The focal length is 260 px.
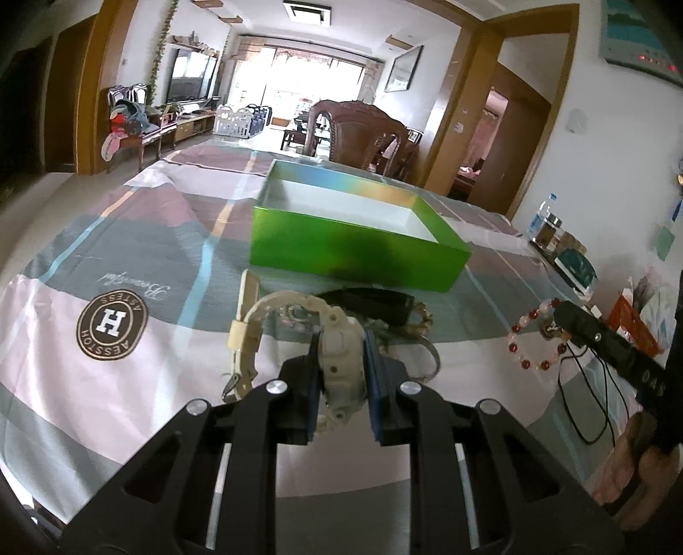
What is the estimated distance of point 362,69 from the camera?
4.58 meters

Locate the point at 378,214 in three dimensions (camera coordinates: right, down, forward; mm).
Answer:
(68, -105, 482)

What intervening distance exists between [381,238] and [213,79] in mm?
5891

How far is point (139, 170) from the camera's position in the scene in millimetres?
2055

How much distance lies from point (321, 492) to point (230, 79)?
6.38 m

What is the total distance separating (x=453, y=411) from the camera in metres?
0.07

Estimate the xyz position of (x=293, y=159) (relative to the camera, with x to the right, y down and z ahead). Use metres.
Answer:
(-0.139, -0.314, 0.689)

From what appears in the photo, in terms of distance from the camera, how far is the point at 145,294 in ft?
0.66

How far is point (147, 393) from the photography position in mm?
134

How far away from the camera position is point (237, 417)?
0.06 m

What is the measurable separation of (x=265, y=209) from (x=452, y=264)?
0.783 ft

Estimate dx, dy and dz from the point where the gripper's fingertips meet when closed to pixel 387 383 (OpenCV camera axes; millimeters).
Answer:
(16, 4, -47)

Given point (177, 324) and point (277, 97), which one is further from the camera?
point (277, 97)

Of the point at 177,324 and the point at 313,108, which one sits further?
the point at 313,108

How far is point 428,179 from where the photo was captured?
226.3 centimetres

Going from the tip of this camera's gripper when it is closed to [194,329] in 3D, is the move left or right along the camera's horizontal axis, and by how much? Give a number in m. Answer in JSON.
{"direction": "left", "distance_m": 0.126}

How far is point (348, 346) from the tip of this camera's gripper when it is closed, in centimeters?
3.0

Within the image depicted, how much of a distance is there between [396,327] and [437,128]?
2.39m

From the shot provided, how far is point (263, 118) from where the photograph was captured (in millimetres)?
4545

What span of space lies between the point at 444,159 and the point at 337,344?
2.49 metres

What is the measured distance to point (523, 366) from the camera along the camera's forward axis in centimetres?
27.3

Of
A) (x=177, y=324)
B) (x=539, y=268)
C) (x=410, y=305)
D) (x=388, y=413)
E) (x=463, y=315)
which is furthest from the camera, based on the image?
(x=539, y=268)

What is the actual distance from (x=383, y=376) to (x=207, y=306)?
0.19 m

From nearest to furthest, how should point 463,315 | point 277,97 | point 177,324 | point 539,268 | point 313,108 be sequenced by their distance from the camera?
point 177,324
point 463,315
point 539,268
point 313,108
point 277,97

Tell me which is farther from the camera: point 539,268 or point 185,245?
point 539,268

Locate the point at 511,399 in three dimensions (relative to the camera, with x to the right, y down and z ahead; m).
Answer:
(0.192, 0.146, 0.226)

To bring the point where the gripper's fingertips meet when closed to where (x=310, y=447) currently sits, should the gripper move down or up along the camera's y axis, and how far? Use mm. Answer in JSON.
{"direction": "down", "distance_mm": 87}
